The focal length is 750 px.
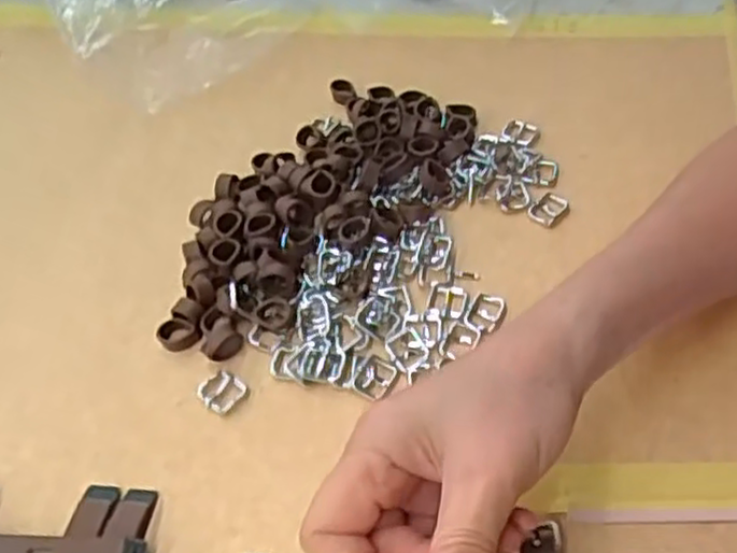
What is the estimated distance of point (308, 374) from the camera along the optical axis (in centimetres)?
40.2

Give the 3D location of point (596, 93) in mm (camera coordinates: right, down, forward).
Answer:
(159, -127, 498)

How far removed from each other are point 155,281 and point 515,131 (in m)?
0.235

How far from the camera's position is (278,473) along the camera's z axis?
0.380m

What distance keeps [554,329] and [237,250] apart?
0.213 meters

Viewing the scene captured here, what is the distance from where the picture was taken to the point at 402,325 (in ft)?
1.345

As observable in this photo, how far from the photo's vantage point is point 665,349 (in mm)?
369

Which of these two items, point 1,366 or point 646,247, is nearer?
point 646,247

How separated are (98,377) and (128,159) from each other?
0.156 metres

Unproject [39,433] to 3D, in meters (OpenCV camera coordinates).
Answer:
(-0.158, 0.079, 0.416)

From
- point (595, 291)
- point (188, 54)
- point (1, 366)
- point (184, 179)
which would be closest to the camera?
point (595, 291)

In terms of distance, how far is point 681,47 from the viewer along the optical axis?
50.5 centimetres

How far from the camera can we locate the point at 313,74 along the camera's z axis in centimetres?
54.1

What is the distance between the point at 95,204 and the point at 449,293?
22.7 cm

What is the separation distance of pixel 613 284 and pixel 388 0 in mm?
354

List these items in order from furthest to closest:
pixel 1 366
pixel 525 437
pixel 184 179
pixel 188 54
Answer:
pixel 188 54, pixel 184 179, pixel 1 366, pixel 525 437

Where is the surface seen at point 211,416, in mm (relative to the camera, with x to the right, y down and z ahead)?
(-75, 72, 404)

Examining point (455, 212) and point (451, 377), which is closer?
point (451, 377)

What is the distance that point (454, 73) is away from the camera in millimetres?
519

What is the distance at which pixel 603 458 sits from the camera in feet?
1.130

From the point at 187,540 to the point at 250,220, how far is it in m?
0.178

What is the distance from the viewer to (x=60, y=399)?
0.425 m

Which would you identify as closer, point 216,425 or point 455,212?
point 216,425
